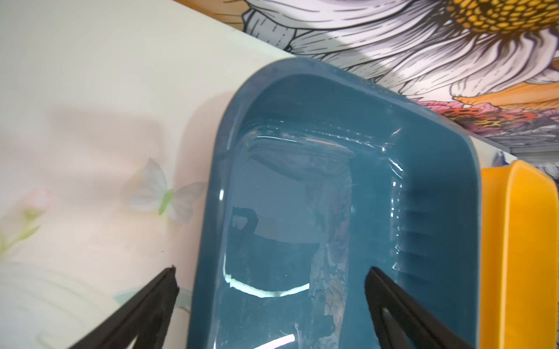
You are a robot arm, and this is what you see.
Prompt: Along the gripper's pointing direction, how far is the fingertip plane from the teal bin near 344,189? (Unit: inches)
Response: Around 4.2 inches

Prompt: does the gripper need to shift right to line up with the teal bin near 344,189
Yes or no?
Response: Yes

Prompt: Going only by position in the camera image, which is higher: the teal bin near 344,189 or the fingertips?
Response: The teal bin near 344,189

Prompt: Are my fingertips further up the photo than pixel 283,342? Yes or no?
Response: Yes

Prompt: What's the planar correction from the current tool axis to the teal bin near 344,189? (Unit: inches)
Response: 2.9 inches right; 0.8 inches down

